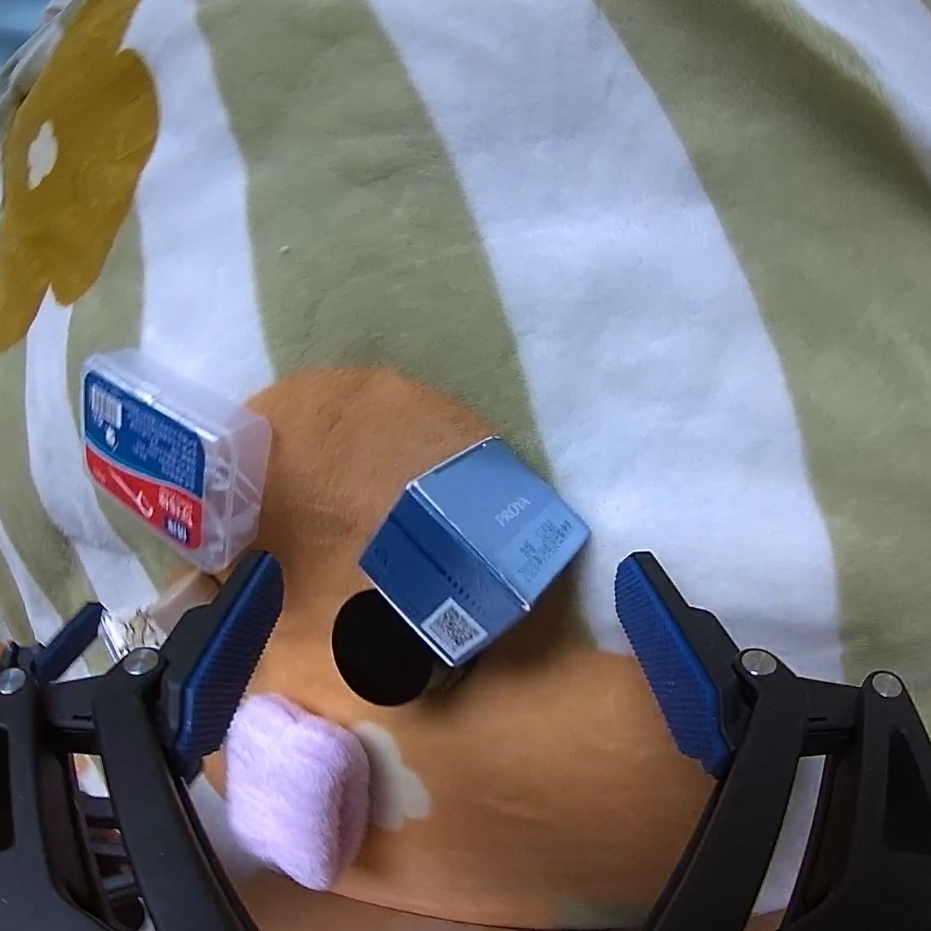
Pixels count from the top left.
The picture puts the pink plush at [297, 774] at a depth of 13.0 centimetres.
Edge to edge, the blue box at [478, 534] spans 4.7 centimetres.
